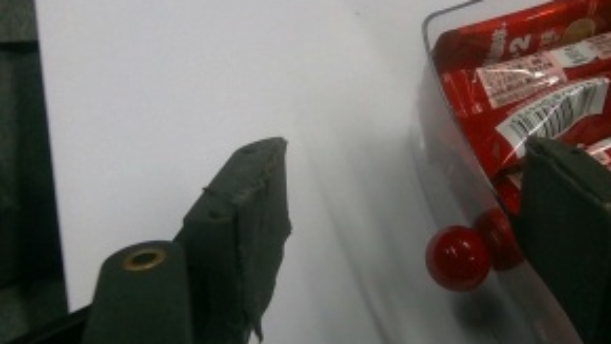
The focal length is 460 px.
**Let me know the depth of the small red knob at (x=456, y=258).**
In camera coordinates, the small red knob at (x=456, y=258) has a depth of 10.4 centimetres.

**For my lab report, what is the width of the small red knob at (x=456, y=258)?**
The real-world width of the small red knob at (x=456, y=258) is close to 1.4 centimetres.

